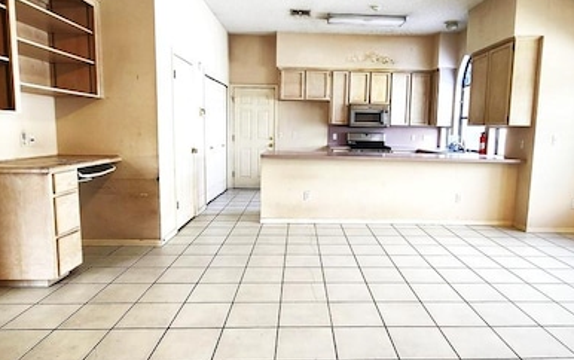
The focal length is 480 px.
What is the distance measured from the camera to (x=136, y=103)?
16.0ft

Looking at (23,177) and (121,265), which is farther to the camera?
(121,265)

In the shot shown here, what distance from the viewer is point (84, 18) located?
4717 millimetres

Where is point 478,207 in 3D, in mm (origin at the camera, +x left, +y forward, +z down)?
(-2544, 6154, 369)

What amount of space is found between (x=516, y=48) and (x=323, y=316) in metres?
4.25

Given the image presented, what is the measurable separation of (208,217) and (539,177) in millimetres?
4222

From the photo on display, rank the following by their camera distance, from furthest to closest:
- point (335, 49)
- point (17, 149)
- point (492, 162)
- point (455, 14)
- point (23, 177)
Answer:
point (335, 49)
point (455, 14)
point (492, 162)
point (17, 149)
point (23, 177)

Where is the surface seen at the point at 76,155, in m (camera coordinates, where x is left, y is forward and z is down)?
(2.04, 4.84, -0.22)

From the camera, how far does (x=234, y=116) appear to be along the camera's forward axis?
9258mm

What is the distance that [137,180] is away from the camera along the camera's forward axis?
194 inches

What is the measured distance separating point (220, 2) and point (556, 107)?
462cm

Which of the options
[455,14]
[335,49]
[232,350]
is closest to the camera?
[232,350]

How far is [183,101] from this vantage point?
5871mm

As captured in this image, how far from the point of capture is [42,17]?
4.08m

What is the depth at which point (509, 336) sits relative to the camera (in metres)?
2.66

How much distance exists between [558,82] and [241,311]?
183 inches

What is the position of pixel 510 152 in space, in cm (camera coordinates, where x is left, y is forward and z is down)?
(-298, 621, -36)

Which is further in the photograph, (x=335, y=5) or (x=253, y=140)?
(x=253, y=140)

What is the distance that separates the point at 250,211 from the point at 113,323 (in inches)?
161

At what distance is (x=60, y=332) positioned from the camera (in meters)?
2.80

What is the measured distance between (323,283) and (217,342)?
1262mm

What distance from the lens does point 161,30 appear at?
5.02 metres

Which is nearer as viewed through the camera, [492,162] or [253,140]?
[492,162]
